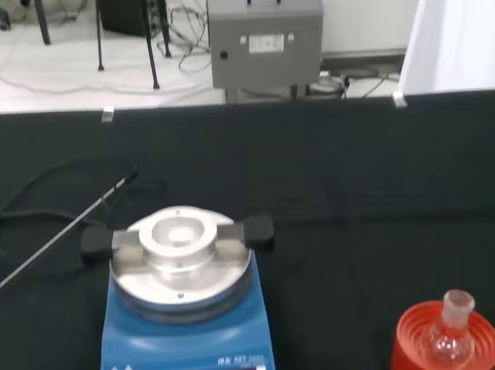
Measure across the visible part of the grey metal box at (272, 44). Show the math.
True span ≈ 41.4 cm
Endpoints: (210, 44), (320, 44)
Span in the image = 320 − 210 = 110 px
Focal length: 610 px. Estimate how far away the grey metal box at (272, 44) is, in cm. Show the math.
Depth = focal length × true span ÷ span in the image = 610 × 41.4 ÷ 110 = 229.6 cm
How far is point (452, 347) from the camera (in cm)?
56.5
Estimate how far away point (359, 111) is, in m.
1.028
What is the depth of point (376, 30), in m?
2.838
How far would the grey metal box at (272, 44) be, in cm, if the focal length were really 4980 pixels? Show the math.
Depth = focal length × true span ÷ span in the image = 4980 × 41.4 ÷ 110 = 1874.3 cm
